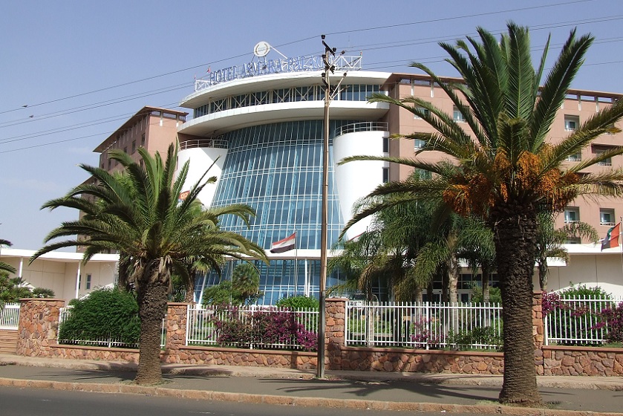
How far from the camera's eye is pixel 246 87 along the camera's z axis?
169ft

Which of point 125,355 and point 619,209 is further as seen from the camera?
point 619,209

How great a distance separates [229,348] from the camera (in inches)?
797

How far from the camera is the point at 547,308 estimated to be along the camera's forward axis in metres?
17.4

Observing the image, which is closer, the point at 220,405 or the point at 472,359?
the point at 220,405

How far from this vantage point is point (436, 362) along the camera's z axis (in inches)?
703

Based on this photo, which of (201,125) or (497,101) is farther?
(201,125)

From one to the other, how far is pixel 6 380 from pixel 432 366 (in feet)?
37.9

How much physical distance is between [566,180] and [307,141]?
3973cm

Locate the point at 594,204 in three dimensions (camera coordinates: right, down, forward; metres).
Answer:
(20.80, -0.25, 46.69)

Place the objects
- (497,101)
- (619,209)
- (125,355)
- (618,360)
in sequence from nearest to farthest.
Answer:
(497,101)
(618,360)
(125,355)
(619,209)

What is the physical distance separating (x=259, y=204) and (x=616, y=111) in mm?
39433

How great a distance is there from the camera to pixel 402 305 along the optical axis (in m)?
18.7

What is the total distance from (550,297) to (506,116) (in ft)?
25.9

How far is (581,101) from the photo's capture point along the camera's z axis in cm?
4884

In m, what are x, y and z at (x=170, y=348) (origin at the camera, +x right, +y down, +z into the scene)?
(-4.65, 4.64, 20.94)

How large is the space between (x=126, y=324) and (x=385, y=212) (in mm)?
10642

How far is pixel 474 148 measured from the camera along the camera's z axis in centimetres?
1337

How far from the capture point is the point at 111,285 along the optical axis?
46031mm

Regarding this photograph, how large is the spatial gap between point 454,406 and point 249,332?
9351 mm

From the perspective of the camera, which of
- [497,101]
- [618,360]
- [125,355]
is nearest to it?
[497,101]

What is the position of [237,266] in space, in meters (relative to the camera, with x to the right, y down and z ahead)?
(-4.97, 3.94, 42.91)

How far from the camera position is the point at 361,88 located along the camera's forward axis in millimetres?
50156
